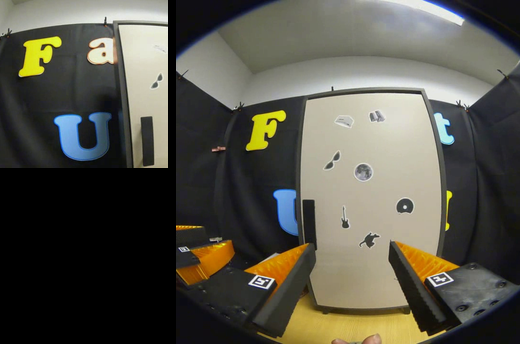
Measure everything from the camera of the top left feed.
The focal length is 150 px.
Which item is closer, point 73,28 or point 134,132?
point 134,132

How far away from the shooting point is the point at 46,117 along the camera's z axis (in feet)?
2.578

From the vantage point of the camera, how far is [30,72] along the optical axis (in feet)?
2.896

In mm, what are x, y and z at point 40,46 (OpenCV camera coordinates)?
(-314, -303, 946)

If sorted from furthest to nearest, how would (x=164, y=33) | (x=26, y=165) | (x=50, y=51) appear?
(x=50, y=51), (x=26, y=165), (x=164, y=33)

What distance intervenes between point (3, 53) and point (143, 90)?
101.2 centimetres

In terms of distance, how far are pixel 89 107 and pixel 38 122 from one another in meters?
0.319

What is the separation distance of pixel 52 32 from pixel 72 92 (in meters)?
0.551

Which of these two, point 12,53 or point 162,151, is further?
point 12,53

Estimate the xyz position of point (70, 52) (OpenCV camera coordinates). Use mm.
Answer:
(-95, -236, 922)

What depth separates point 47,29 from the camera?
1011mm

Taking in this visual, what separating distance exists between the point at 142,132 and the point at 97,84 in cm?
55.0

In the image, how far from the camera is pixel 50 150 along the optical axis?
0.720 metres

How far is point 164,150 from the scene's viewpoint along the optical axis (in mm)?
293

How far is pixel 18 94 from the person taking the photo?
0.837 metres

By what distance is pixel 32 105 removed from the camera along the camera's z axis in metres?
0.812

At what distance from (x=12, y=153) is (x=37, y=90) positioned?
0.473m

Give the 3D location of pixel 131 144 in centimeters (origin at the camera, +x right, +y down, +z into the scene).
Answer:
(12.3, 18.0, 32.6)

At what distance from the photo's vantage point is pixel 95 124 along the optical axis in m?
0.758

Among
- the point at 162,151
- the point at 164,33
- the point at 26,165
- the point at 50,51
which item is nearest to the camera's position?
the point at 162,151

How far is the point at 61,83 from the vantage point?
0.850 m

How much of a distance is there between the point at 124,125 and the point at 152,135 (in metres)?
0.085

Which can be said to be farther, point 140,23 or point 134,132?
point 140,23
